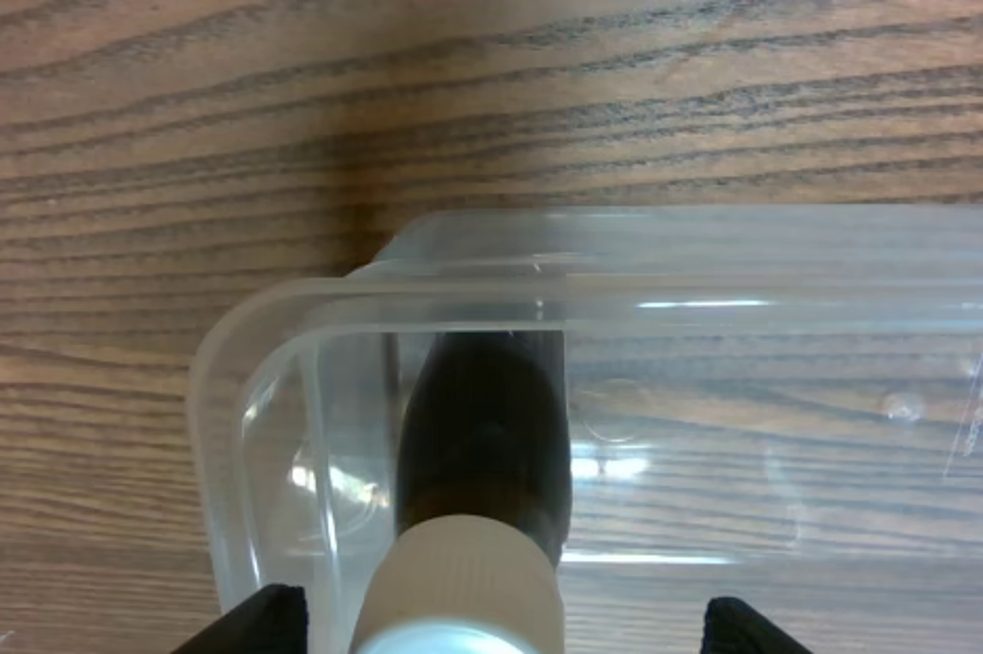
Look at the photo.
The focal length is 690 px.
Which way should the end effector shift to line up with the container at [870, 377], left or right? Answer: right
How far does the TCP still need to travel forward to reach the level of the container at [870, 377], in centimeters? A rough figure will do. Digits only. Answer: 11
